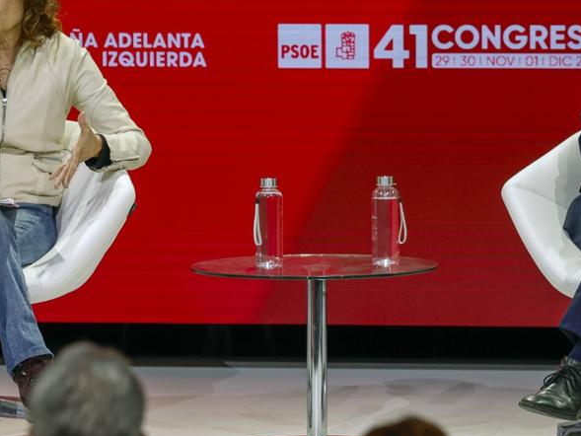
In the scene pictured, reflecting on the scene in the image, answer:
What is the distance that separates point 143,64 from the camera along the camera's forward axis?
11540 mm

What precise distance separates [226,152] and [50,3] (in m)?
2.26

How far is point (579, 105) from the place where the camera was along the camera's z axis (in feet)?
37.1

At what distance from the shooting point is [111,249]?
11.7 metres

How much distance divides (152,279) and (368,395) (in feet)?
4.01

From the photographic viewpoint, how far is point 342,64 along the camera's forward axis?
37.5ft

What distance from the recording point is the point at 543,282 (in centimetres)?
1156

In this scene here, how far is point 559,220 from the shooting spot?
360 inches

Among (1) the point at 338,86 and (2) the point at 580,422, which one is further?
(1) the point at 338,86

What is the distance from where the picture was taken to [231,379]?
11.4 m

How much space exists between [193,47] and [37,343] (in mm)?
3205

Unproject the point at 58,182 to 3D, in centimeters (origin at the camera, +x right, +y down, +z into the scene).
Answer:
(-62, -9, 906)

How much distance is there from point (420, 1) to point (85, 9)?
115cm

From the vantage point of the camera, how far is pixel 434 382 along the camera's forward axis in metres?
11.2

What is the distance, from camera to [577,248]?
29.3 feet

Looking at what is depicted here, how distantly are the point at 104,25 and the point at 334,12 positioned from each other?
0.80 meters

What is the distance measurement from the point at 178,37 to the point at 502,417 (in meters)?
2.20

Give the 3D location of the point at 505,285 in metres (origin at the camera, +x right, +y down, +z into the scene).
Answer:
(0.73, 0.23, 11.57)

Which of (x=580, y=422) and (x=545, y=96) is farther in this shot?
(x=545, y=96)

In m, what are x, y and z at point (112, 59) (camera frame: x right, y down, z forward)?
(-0.61, -0.54, 11.56)

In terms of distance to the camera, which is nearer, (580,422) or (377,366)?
(580,422)
